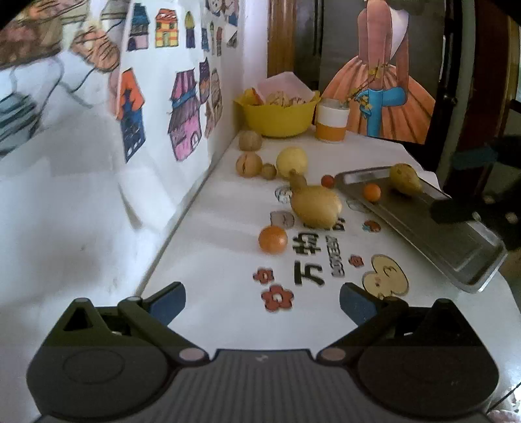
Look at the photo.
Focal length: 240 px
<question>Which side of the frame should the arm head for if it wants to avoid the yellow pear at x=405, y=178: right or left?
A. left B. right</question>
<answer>A</answer>
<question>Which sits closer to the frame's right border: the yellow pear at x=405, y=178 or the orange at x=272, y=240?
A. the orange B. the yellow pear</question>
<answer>B</answer>
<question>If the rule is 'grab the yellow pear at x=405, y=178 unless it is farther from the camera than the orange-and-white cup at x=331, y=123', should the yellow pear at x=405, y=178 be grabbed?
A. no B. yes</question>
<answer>B</answer>
